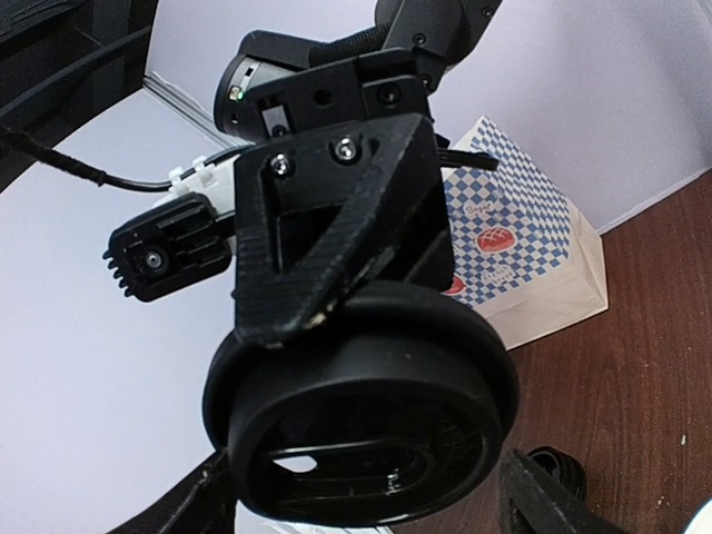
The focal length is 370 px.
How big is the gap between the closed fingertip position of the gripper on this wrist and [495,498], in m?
0.41

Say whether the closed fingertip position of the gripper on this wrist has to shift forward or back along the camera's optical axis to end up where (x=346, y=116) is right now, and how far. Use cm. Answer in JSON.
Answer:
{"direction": "forward", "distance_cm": 2.6}

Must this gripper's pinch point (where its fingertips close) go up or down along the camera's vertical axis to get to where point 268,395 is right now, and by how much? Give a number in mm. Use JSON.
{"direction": "up", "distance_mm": 31}

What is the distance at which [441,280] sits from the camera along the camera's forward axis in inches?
4.77

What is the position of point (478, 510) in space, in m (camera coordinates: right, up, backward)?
(0.145, -0.297, -0.402)

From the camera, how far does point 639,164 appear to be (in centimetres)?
47.0

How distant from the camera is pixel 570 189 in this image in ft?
1.84

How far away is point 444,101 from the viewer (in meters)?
0.55

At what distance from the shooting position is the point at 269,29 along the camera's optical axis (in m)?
0.56

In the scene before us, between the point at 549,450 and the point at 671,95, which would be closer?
the point at 549,450

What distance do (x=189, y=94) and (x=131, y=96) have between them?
6.14 inches

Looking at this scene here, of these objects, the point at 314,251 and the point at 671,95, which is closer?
the point at 314,251

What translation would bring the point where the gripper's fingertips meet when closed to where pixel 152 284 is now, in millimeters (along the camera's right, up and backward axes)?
(-93, 50, -51)

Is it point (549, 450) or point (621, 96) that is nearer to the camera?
point (549, 450)

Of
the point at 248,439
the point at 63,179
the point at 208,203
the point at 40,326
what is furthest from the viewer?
the point at 63,179

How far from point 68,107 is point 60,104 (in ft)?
0.42

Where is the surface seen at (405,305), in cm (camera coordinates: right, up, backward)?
(0.8, -0.5, -7.2)

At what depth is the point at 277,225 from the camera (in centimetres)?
9.8

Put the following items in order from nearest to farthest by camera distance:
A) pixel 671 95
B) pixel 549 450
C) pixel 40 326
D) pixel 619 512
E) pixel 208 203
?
pixel 208 203, pixel 619 512, pixel 549 450, pixel 671 95, pixel 40 326

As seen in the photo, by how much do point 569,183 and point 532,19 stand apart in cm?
27.5

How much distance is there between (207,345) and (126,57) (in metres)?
2.66

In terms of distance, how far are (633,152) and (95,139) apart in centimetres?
102.2

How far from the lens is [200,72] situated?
68.0 cm

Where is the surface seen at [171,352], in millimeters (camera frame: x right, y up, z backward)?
(-332, -127, -575)

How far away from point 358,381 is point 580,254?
482 millimetres

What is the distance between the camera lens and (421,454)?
0.236 feet

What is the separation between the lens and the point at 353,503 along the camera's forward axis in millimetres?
80
